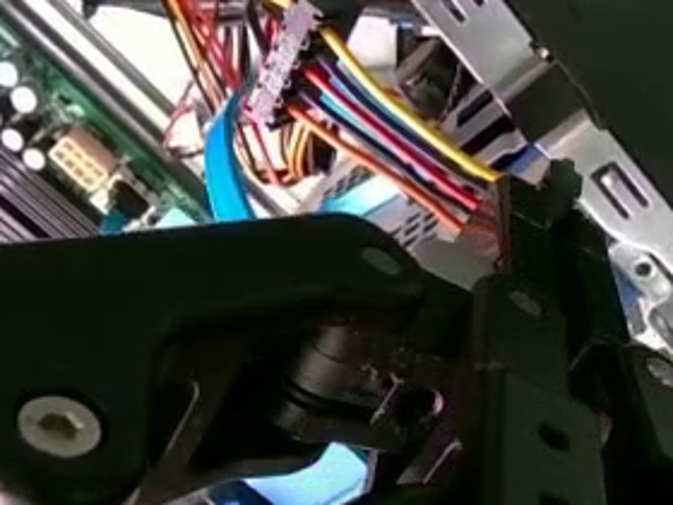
From this vantage point, how far off is the spot at pixel 489,304? In millimeters, please. Roughly is fine. Spell it out.
One hundred fourteen millimetres.

What depth does the camera see the spot at pixel 594,27 at? In millimeters, please. Roughly is fine. Spell it out.
One hundred fifty millimetres.

Estimate how far from the lens the spot at pixel 356,299 is. In millimeters, please. Roughly is fine. Spell it out.
One hundred six millimetres.

